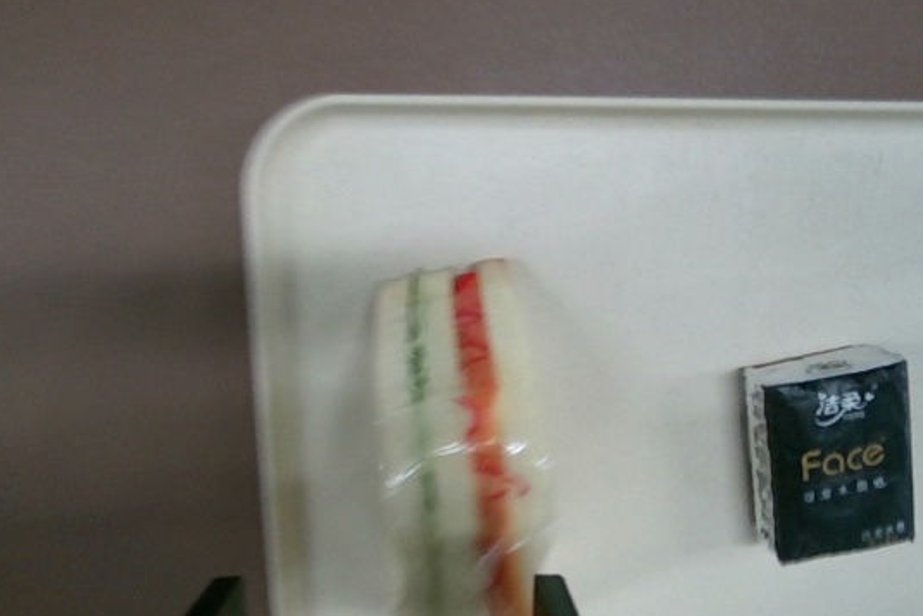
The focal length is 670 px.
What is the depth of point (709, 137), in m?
0.25
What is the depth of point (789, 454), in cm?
23.5
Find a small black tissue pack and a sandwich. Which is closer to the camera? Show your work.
Small black tissue pack: at (832, 452), depth ≈ 23.5 cm
Sandwich: at (461, 485), depth ≈ 19.9 cm
Depths: 19.9 < 23.5
Answer: sandwich
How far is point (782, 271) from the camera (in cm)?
25.6
